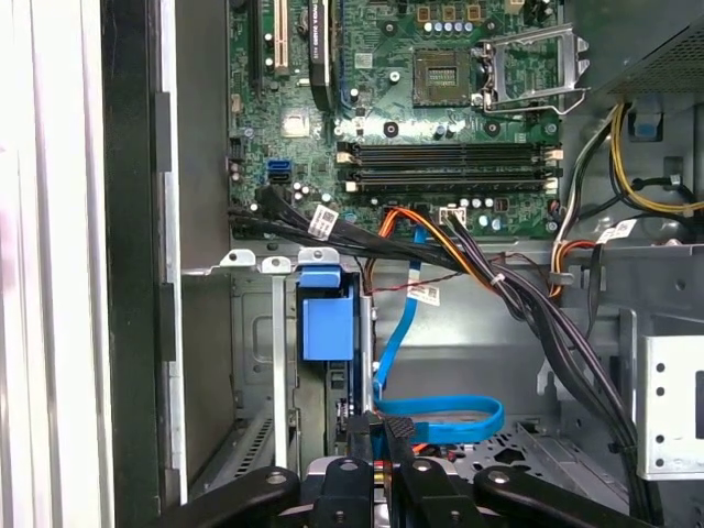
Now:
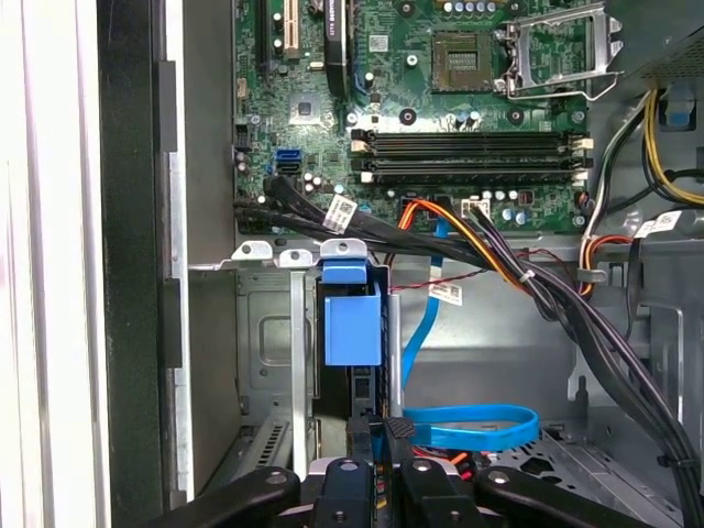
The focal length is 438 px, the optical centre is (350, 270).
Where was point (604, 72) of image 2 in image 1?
[572, 88]
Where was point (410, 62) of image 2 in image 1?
[393, 78]
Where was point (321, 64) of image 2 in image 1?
[308, 82]
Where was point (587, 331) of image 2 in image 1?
[549, 330]
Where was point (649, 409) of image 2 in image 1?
[600, 401]
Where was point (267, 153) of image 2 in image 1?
[260, 163]
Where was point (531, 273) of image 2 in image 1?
[501, 276]
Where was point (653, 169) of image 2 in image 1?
[619, 179]
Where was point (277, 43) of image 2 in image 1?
[269, 61]
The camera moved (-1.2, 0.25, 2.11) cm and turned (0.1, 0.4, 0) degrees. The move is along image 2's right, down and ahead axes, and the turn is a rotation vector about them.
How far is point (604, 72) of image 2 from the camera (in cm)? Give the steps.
Match in image 1: (572, 88)
Lens distortion: small
Corrected for the turn = (572, 88) rotated by (-0.1, -0.4, 0) degrees = (568, 90)
Shift in x = 568 - 604 = -36 px
Pixels from centre = 568 - 350 = 218 px
Depth = (focal length * move right - pixels from centre * move ahead) / shift = (438 * (-1.2) - 218 * 2.11) / (-36) = (-525.6 - 459.98) / (-36) = -985.58 / (-36) = 27.4 cm
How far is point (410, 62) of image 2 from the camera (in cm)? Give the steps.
Match in image 1: (393, 78)
Lens distortion: small
Corrected for the turn = (393, 78) rotated by (-0.1, -0.4, 0) degrees = (390, 79)
Shift in x = 390 - 410 = -20 px
Pixels from centre = 390 - 350 = 40 px
Depth = (focal length * move right - pixels from centre * move ahead) / shift = (438 * (-1.2) - 40 * 2.11) / (-20) = (-525.6 - 84.4) / (-20) = -610 / (-20) = 30.5 cm
